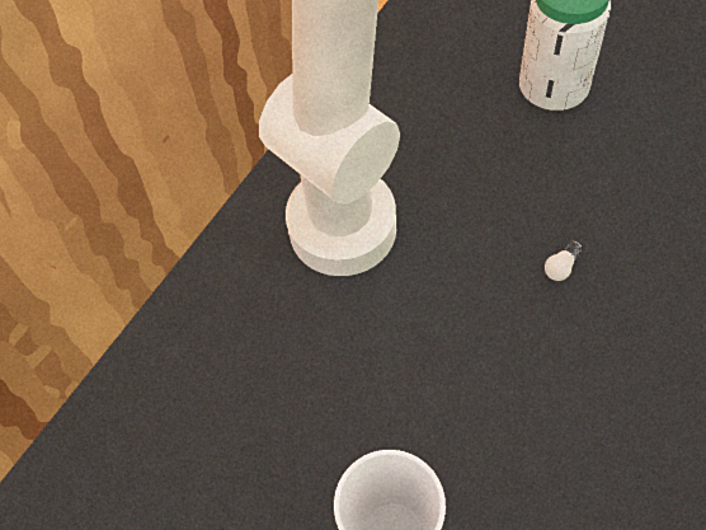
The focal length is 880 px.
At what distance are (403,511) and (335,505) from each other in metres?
0.094

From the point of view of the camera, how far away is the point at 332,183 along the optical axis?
58.1cm

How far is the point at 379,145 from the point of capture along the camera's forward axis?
1.955 feet

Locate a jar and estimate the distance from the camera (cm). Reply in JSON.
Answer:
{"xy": [564, 34], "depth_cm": 68.5}

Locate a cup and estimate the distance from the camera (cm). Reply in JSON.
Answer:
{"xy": [390, 507], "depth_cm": 61.3}

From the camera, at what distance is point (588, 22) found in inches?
26.79

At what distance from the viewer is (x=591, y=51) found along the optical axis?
2.321ft

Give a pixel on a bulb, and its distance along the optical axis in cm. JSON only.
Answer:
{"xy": [563, 262], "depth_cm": 67.7}

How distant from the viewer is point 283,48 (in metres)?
1.254

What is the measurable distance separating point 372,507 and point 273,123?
273 millimetres

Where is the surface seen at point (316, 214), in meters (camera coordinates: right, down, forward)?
(-0.028, -0.039, 0.666)

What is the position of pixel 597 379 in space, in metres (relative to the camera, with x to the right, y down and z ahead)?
(0.181, 0.085, 0.652)

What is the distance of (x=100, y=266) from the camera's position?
1.102m

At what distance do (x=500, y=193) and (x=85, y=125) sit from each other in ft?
1.567

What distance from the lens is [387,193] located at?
701 mm

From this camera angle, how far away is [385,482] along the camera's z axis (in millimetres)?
582

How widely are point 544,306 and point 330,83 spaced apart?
0.260m
